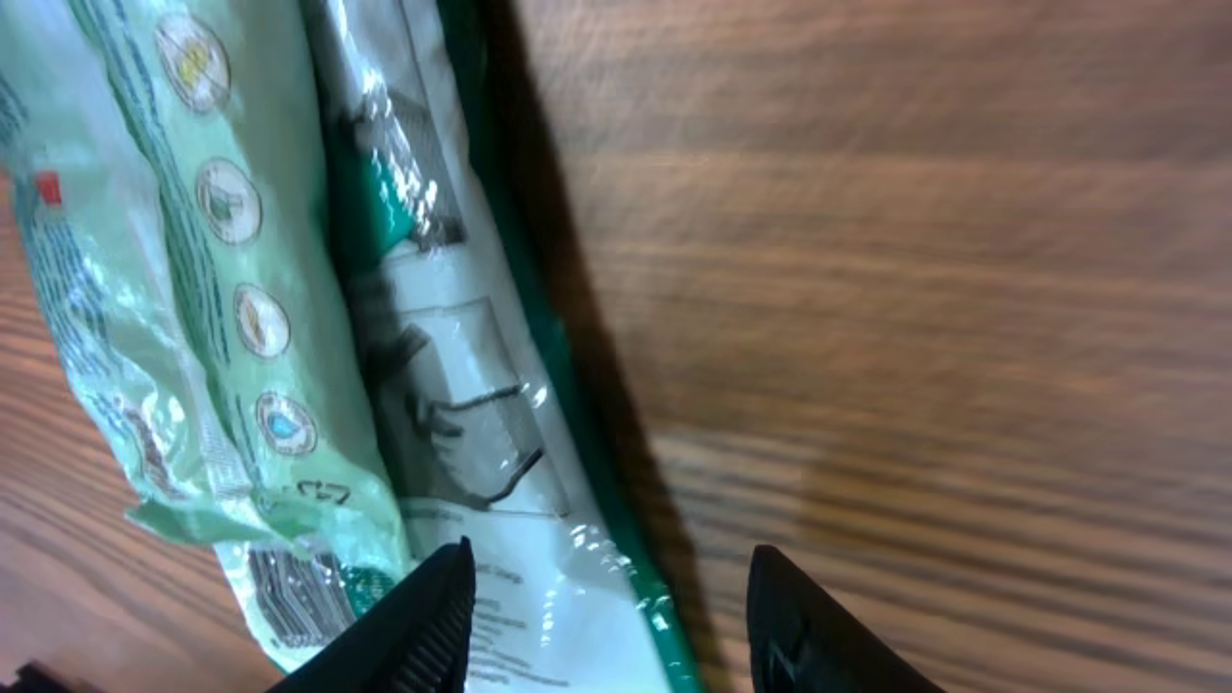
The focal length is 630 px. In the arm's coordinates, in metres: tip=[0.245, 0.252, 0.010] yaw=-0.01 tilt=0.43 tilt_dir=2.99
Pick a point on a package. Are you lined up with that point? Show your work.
Package: pixel (497, 462)
Where the gripper would land: (659, 498)
Error right in the picture ≈ -0.022 m
Error up in the picture ≈ 0.011 m
Picture right, in the arm's axes = (cos(yaw), sin(yaw)) = (cos(-0.01), sin(-0.01)) = (1.000, -0.010)
Picture up, in the arm's axes = (-sin(yaw), cos(yaw)) = (0.010, 1.000)
Move = error right × picture right + error up × picture up = -0.022 × (1.000, -0.010) + 0.011 × (0.010, 1.000) = (-0.022, 0.011) m
Target = tip + move = (0.245, 0.252) + (-0.022, 0.011) = (0.223, 0.263) m
Distance to move = √((-0.022)² + 0.011²) = 0.025 m
Lined up (within 0.02 m)? 0.025 ≥ 0.02, so no
